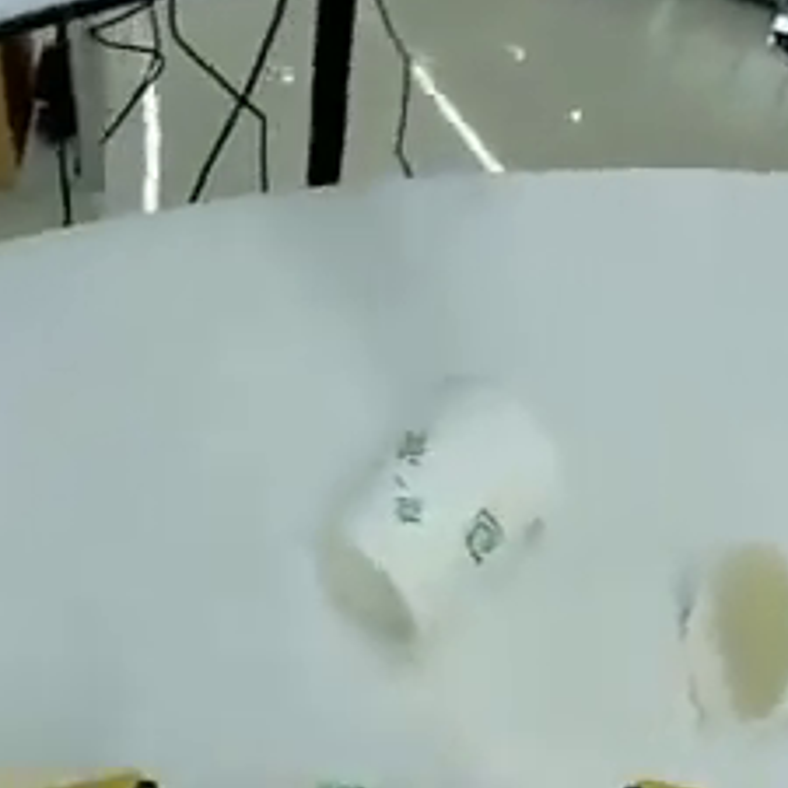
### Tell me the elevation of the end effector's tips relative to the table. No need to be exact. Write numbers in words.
Thirteen centimetres

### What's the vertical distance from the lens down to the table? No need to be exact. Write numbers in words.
Twenty-seven centimetres

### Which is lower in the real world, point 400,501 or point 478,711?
Point 478,711

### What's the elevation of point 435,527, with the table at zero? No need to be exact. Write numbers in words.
Six centimetres

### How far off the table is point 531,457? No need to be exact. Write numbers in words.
Six centimetres

